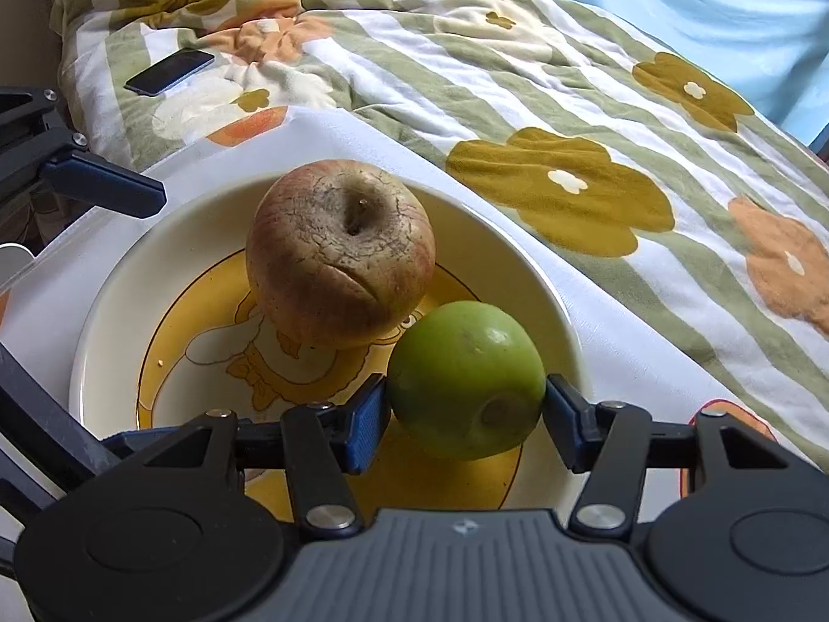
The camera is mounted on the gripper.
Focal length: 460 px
Quick one: in the image, is the green apple seen at (x=467, y=380) right of the duck plate seen at (x=111, y=288) or left of it? Return JSON. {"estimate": "right"}
Assess: is the green apple seen at (x=467, y=380) too wide for a finger spread of 1 in? Return JSON. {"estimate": true}
